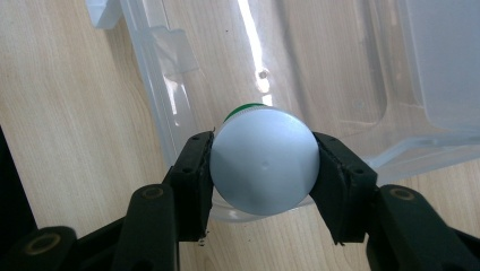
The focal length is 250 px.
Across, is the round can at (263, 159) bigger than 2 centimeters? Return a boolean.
true

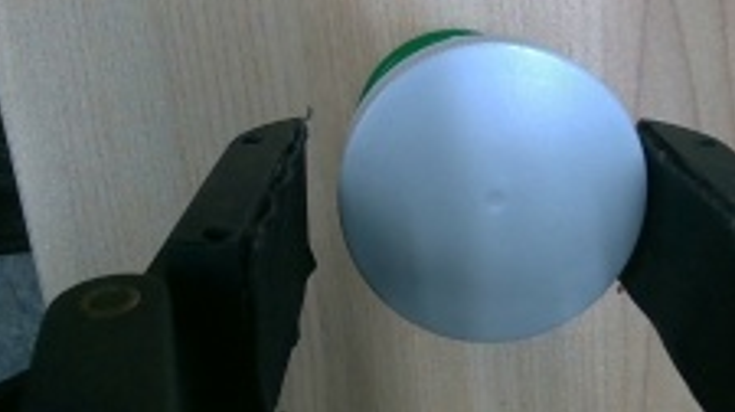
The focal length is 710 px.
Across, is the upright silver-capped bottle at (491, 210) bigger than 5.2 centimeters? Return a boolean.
false

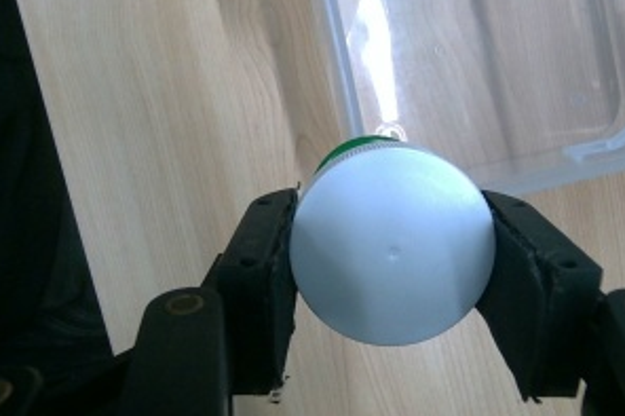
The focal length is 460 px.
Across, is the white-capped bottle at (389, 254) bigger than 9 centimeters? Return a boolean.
false

